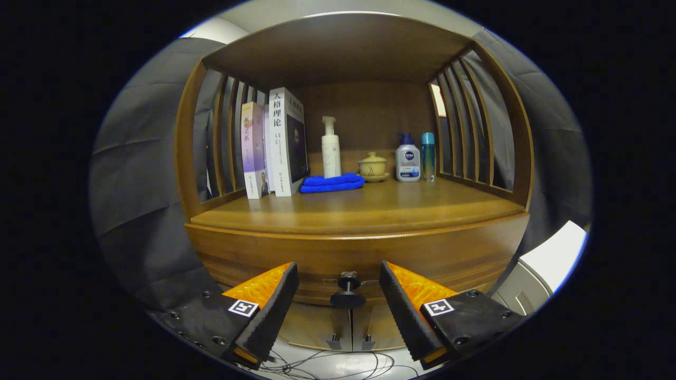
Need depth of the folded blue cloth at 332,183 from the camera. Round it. about 35 centimetres
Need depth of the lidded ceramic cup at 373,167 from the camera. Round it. about 39 centimetres
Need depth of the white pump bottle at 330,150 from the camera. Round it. about 38 centimetres
